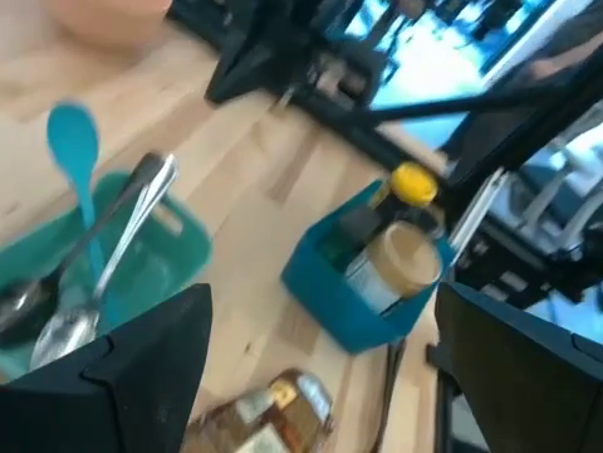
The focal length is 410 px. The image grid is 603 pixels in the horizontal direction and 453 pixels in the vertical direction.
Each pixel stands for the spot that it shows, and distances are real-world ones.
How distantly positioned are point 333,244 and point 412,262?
0.075 meters

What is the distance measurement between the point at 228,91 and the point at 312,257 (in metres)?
0.153

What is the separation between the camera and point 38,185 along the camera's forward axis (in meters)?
0.331

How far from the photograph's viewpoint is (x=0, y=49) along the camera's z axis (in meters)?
0.398

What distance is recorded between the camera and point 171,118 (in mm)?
465

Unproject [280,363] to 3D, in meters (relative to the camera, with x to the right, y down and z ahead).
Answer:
(-0.018, 0.117, 0.347)

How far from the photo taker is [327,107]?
622 millimetres

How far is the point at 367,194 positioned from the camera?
0.457 m

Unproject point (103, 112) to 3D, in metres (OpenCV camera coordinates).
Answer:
(-0.206, -0.118, 0.418)

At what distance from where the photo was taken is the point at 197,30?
599 millimetres

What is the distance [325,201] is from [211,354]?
258 mm

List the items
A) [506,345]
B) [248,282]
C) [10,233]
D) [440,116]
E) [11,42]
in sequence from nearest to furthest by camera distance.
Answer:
[506,345]
[10,233]
[248,282]
[11,42]
[440,116]

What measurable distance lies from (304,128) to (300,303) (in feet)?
0.978

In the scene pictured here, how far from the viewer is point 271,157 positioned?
20.30 inches

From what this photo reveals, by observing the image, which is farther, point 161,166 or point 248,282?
point 248,282

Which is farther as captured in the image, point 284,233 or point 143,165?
point 284,233

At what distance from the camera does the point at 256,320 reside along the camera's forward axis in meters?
0.360

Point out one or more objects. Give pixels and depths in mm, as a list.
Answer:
- packet [271, 415]: 293 mm
